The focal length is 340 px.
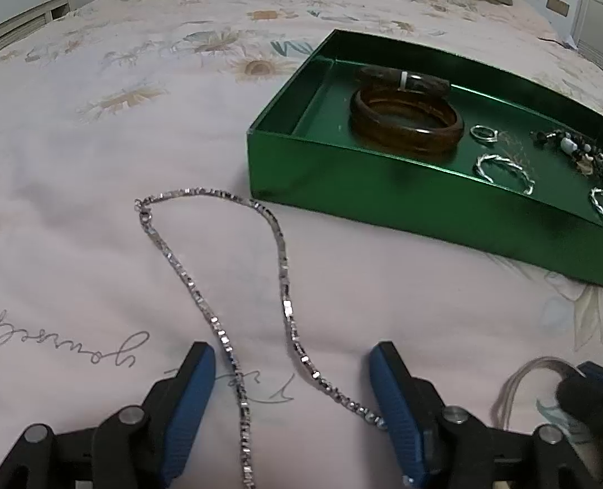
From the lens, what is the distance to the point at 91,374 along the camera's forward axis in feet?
0.311

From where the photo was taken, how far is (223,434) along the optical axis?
8.7 cm

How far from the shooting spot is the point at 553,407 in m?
0.090

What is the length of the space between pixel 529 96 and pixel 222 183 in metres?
0.296

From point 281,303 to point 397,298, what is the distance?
0.042 meters

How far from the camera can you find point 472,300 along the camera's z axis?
0.120 metres

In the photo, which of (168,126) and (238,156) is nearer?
(238,156)

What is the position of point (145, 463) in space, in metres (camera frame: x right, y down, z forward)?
(-0.034, 0.048, 0.058)

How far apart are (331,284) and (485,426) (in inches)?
2.85

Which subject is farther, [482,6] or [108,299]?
[482,6]

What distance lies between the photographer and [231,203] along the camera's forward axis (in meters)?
0.150

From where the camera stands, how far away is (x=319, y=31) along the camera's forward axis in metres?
0.373

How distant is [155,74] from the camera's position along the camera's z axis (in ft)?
0.887

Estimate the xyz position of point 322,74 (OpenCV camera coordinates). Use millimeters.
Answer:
(16, -130, 239)

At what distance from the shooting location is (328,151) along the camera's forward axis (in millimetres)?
127

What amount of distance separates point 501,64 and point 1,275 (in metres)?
0.550

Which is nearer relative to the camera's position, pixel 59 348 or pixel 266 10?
pixel 59 348
